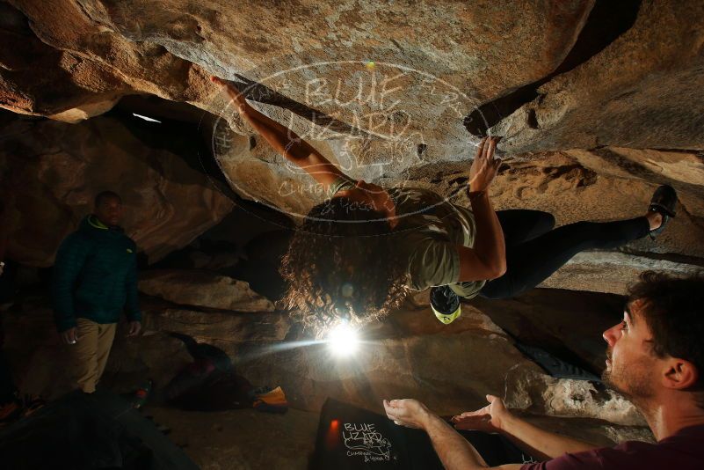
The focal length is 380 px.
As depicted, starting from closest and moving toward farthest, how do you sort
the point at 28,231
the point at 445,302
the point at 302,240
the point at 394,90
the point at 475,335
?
the point at 394,90, the point at 302,240, the point at 445,302, the point at 28,231, the point at 475,335

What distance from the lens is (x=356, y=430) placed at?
428cm

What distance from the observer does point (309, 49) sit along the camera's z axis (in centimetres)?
150

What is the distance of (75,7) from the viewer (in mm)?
1548

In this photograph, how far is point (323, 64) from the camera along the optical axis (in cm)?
158

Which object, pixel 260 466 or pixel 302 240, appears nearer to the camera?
pixel 302 240

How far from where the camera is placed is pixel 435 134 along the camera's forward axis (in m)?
2.04

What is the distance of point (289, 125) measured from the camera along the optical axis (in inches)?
87.7

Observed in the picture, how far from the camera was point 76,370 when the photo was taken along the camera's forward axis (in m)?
3.45

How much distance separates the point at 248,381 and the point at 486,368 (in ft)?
10.6

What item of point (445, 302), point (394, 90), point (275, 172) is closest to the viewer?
point (394, 90)

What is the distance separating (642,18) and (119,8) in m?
1.87

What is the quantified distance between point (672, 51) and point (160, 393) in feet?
18.0

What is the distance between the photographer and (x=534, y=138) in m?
1.88

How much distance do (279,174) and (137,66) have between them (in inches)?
55.8

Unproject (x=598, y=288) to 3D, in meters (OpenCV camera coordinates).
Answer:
(2.81, 0.61, 4.29)

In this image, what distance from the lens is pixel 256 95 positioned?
196 centimetres

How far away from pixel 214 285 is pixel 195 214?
928 mm

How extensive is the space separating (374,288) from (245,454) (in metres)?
2.90

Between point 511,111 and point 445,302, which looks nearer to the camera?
point 511,111

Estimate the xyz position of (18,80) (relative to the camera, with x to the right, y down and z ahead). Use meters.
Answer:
(-1.88, -0.87, 2.12)

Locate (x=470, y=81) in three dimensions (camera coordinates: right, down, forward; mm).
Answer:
(478, -617, 1516)

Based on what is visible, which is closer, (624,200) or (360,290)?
(360,290)
